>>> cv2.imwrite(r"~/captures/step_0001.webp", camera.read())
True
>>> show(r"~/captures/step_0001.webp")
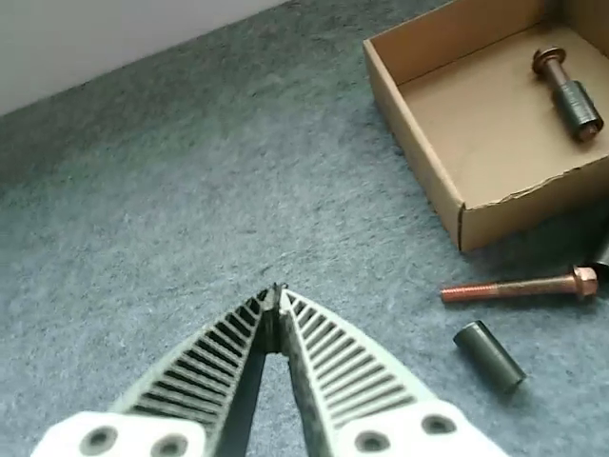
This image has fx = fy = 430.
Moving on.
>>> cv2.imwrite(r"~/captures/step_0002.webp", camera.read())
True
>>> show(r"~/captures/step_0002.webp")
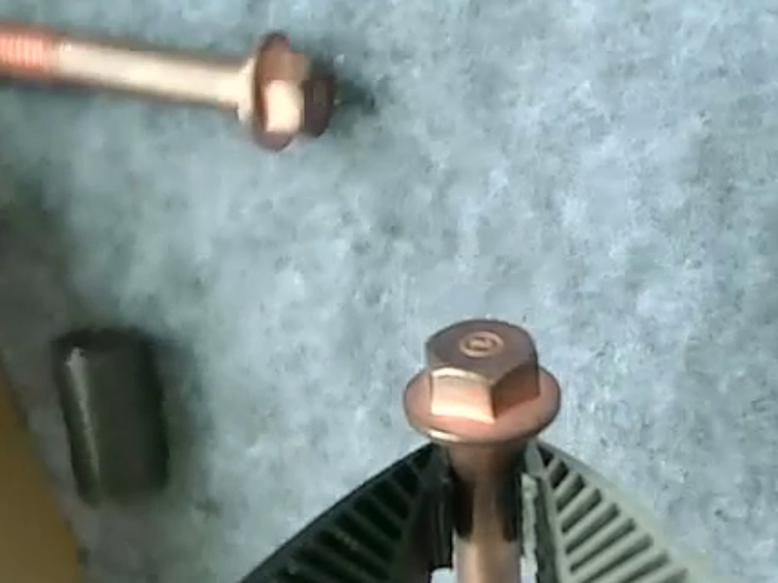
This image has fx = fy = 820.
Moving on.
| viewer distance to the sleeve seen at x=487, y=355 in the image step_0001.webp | 21 centimetres. |
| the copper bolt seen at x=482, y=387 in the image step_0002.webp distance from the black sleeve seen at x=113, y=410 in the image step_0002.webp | 10 centimetres. |
